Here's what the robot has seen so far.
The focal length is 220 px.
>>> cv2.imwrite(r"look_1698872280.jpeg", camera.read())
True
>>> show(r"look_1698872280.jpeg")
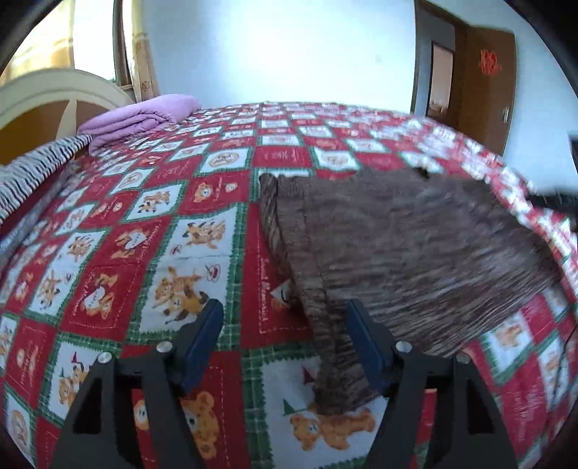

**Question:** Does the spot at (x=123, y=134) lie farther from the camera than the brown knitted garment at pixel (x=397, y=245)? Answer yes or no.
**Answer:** yes

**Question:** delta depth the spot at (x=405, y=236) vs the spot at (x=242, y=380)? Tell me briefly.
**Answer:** 0.075 meters.

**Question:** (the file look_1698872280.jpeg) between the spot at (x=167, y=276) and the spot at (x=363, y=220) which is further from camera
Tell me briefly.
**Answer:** The spot at (x=363, y=220), I'd say.

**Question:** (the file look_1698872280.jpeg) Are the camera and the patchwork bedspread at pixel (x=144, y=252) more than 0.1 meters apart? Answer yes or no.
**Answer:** yes

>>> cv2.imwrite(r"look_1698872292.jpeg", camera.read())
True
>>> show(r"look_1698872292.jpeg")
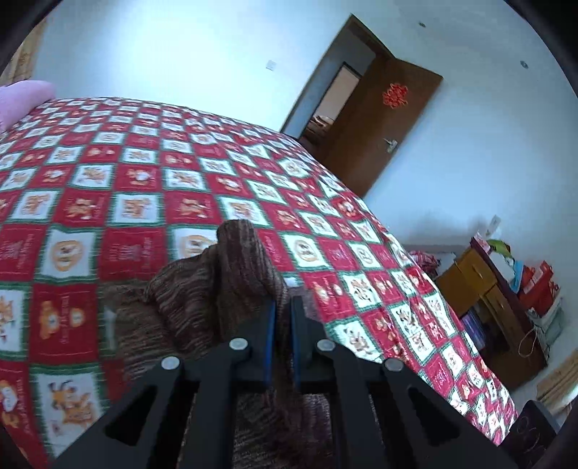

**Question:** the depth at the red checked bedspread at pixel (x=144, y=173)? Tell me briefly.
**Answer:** Roughly 0.303 meters from the viewpoint.

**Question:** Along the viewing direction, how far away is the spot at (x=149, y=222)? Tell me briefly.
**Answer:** 0.243 meters, roughly.

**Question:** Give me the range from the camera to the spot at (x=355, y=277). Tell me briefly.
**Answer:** Around 0.350 meters.

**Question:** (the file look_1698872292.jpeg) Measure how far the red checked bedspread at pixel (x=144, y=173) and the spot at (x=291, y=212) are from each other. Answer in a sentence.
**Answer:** The distance is about 0.272 meters.

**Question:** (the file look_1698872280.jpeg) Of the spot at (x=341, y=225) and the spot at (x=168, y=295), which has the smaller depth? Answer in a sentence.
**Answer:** The spot at (x=168, y=295) is closest.

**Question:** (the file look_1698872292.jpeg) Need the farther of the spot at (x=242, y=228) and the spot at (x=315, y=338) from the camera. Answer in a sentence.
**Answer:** That's the spot at (x=242, y=228).

